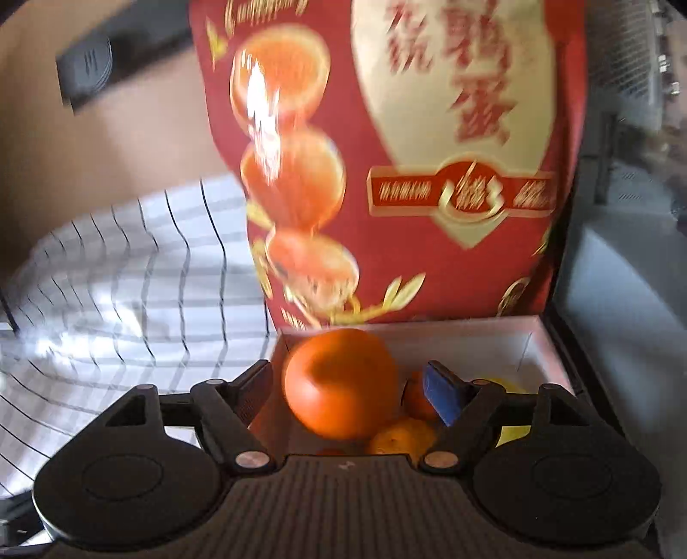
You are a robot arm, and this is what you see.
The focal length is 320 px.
| proximity winner pixel [322, 124] vs pixel [163, 205] | Pixel [322, 124]. |
| box in frame | Yes. |
| est. distance the big orange at [341, 383] to pixel [390, 141] | 13.8 cm. |
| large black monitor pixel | No large black monitor in view. |
